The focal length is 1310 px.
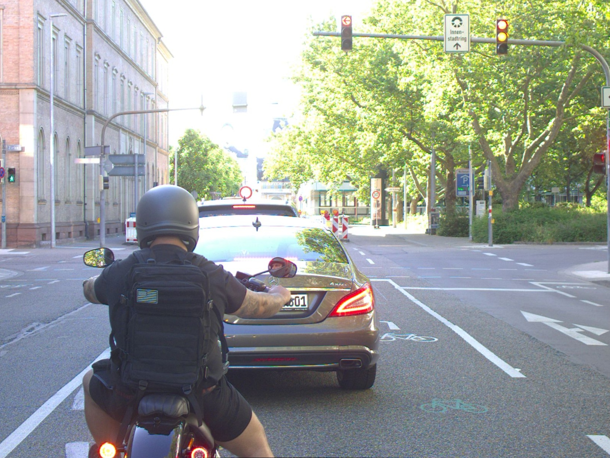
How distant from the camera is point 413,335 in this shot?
15.5 m

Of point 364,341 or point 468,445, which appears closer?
point 468,445

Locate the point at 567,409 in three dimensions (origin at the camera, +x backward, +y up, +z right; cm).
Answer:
(-1003, -137, 201)

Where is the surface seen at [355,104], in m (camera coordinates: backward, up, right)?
(-77.29, 7.31, 3.02)

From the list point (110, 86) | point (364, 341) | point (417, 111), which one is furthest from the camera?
point (417, 111)

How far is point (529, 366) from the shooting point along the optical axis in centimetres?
1267

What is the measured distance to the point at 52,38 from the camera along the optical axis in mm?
50571

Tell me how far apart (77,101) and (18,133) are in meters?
6.71

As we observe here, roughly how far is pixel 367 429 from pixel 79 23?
4883cm

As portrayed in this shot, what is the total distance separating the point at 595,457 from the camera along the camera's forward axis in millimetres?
8158

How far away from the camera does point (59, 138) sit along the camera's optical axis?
51249mm

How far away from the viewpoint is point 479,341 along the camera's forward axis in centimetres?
1498

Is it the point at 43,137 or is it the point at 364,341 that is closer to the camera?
the point at 364,341

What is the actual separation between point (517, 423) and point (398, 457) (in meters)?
1.59

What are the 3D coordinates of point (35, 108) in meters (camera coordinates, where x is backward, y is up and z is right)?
(-48.13, 4.43, -9.96)

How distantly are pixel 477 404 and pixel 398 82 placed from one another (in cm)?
5965

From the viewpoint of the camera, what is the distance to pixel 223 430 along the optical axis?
5108 millimetres

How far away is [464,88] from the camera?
55.6 metres

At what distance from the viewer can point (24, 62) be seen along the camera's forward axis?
48166mm

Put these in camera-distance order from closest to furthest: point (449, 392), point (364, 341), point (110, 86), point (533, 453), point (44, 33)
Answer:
point (533, 453), point (364, 341), point (449, 392), point (44, 33), point (110, 86)

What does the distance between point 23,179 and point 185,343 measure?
44251 mm

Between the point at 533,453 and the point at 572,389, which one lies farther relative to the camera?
the point at 572,389

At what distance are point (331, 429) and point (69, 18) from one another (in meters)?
46.4
